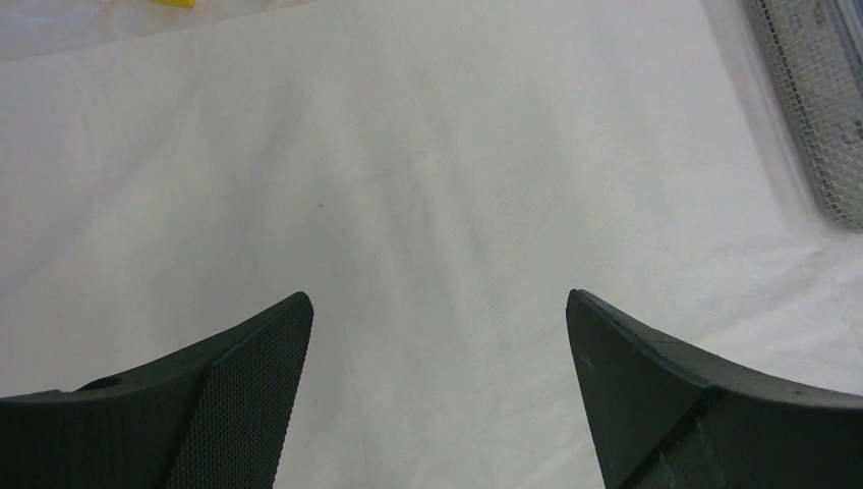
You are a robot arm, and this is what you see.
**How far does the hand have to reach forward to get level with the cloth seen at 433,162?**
About 0.152 meters along the axis.

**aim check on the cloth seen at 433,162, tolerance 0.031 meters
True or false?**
False.

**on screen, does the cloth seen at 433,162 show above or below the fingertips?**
In the image, the cloth seen at 433,162 is above the fingertips.

